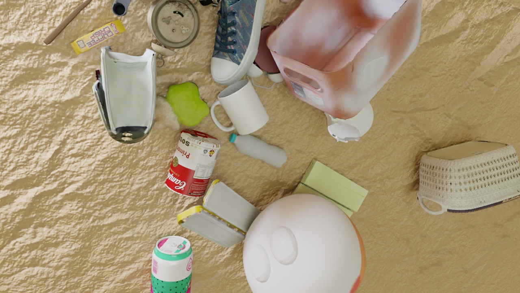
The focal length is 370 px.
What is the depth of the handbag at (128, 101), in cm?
63.7
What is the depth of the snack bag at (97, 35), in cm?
67.8
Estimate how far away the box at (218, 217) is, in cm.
81.5
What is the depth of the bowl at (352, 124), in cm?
87.1
